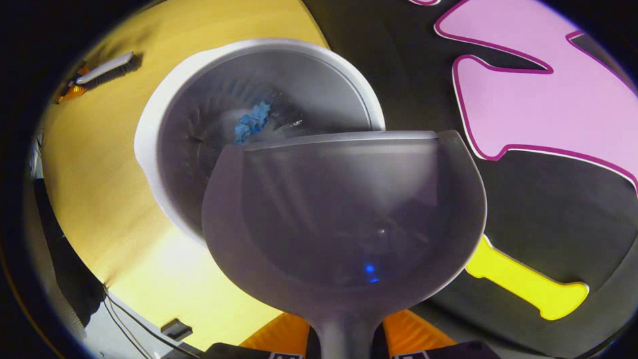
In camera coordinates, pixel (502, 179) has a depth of 8.1 in.
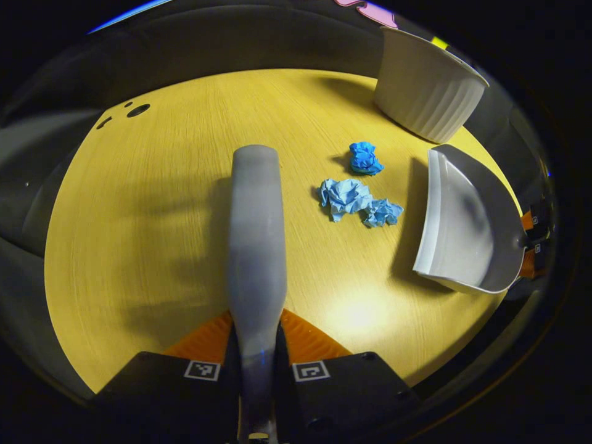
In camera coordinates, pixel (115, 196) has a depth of 6.6 in.
